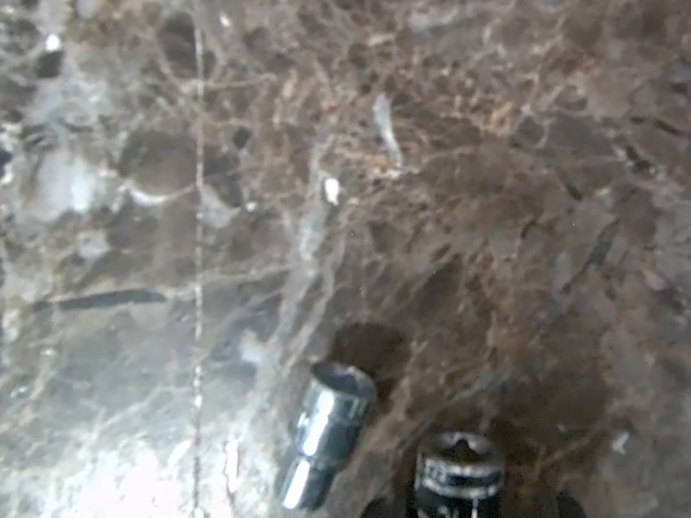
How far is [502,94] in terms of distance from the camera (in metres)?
0.092

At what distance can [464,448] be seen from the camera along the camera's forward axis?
0.098m

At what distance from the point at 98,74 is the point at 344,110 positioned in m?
0.040

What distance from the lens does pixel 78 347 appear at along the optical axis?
0.111m

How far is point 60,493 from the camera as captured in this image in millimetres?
115

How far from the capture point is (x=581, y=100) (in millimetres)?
90

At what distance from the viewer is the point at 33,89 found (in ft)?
0.348

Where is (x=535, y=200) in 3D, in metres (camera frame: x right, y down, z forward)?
(0.032, -0.009, 0.094)

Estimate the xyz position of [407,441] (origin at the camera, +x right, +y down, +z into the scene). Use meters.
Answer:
(0.011, 0.028, 0.103)

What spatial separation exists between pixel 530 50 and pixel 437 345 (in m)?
0.049

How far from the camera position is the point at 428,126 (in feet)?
0.313

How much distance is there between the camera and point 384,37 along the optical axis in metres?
0.095

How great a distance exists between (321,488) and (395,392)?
18 mm

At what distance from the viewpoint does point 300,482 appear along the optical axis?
10.2cm

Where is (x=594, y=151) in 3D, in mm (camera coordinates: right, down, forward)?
(42, -16, 91)

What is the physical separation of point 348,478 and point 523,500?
30mm

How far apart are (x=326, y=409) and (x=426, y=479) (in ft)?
0.061
